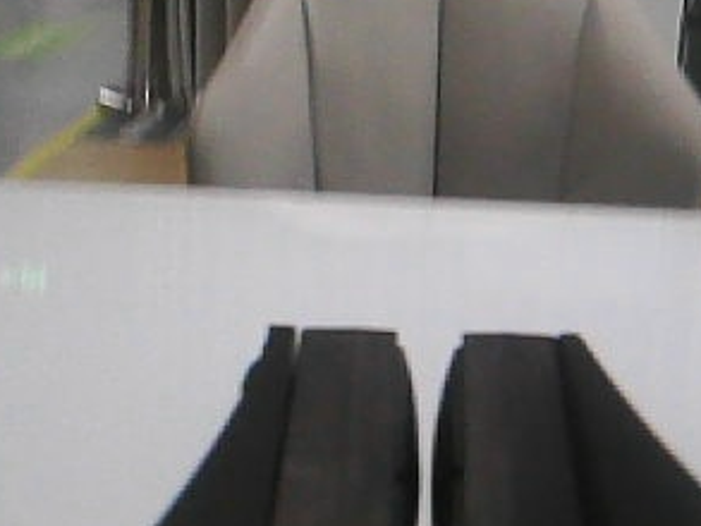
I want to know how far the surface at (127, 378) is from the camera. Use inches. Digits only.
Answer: 24.3
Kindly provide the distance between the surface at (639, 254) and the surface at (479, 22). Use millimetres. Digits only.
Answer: 415
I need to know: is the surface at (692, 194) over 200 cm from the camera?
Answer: no
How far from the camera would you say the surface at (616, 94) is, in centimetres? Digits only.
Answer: 107.5
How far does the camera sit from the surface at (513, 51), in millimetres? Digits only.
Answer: 1122
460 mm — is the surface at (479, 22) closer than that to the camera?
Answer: no
